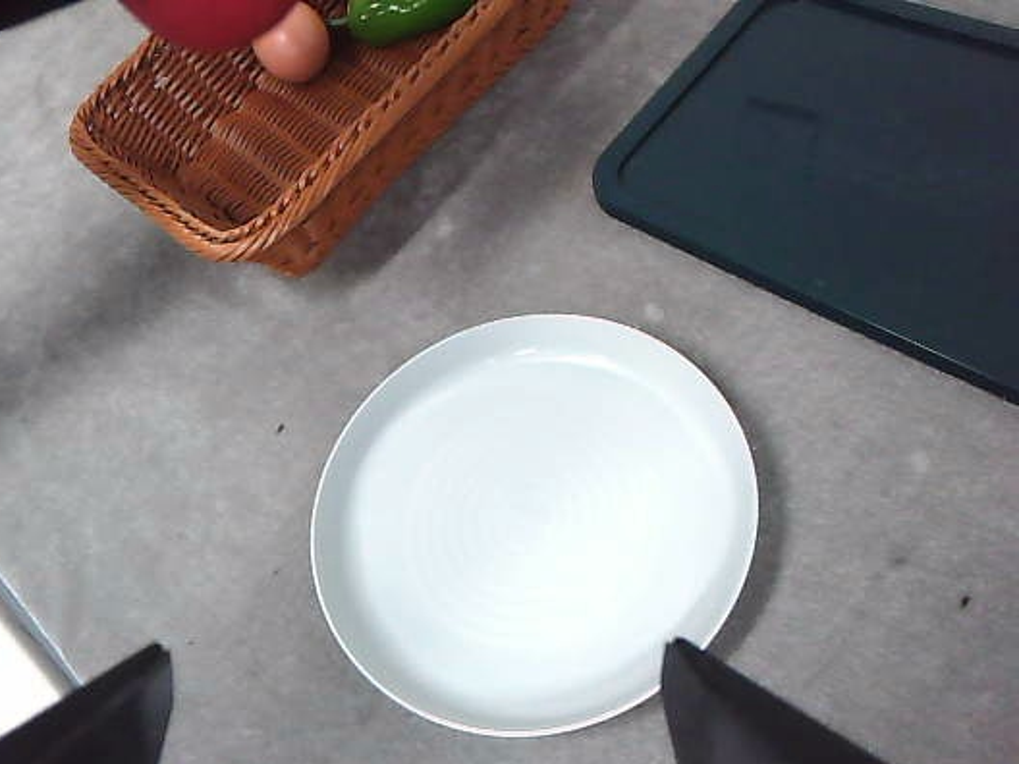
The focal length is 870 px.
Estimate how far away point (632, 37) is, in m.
0.473
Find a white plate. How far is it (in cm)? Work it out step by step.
Position in the image: (537, 500)
Edge pixels: (366, 673), (700, 372)
Apparent size = √((700 − 366)² + (673 − 372)²) = 450 px
True size ≈ 18.4 cm
Depth = focal length × true size ÷ apparent size = 870 × 18.4 ÷ 450 = 35.6 cm
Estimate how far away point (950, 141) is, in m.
0.378
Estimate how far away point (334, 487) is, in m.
0.397
